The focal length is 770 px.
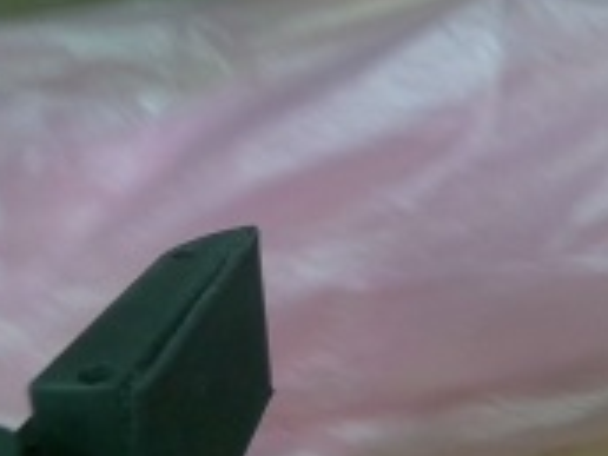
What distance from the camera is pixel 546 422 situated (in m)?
0.137

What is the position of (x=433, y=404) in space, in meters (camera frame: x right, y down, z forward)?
(0.024, 0.033, 0.141)

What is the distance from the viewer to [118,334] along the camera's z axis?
0.076 m

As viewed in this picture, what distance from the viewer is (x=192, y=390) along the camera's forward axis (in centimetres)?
7.8

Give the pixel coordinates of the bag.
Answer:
(521, 196)

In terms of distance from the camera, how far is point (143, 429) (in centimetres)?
6.9

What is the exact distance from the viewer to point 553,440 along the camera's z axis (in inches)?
5.31

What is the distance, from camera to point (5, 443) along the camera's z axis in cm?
7.0

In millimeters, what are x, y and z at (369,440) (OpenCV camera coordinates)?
(12, 38, 140)

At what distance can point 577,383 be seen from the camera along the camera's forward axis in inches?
5.36

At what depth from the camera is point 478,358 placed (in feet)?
0.427
